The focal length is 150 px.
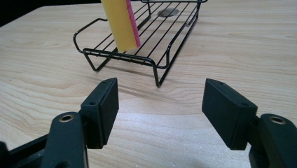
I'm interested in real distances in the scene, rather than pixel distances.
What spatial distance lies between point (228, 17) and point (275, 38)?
0.09m

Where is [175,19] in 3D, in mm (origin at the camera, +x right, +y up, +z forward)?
(56, 132, 312)

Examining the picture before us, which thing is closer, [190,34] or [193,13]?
[190,34]

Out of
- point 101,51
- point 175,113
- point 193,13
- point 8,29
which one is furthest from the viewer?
point 8,29

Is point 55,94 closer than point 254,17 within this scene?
Yes

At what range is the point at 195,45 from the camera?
24.0 cm

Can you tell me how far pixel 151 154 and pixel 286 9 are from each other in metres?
0.34

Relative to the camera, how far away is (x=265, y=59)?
195 millimetres

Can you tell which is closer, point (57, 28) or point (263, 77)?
point (263, 77)

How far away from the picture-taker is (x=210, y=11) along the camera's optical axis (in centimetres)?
31.4

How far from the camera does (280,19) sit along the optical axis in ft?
0.82

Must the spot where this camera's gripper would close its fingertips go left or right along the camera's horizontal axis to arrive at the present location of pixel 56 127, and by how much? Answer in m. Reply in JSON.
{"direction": "left", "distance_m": 0.045}

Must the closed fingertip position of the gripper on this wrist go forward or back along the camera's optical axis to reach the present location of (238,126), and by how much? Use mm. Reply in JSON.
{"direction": "back", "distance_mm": 42}

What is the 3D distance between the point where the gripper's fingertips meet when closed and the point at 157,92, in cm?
7.6

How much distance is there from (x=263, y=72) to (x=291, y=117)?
6.1 cm

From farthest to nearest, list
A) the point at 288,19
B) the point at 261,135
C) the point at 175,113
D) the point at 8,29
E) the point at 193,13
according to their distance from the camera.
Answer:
the point at 8,29 → the point at 193,13 → the point at 288,19 → the point at 175,113 → the point at 261,135

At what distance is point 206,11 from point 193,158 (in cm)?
29.8

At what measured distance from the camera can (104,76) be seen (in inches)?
8.98

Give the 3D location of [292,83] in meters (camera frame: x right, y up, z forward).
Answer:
(0.156, 0.000, 0.164)

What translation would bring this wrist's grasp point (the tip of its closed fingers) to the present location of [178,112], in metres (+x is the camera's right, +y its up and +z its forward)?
(0.024, -0.024, 0.051)

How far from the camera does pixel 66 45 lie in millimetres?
322

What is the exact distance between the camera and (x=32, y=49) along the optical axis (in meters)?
0.34

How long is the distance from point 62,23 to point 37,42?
9.7cm

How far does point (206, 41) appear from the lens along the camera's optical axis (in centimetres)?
24.4

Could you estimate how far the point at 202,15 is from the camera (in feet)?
1.01

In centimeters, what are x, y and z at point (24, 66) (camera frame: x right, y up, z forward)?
(-24.2, 3.3, 29.5)

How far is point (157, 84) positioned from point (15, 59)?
33.0cm
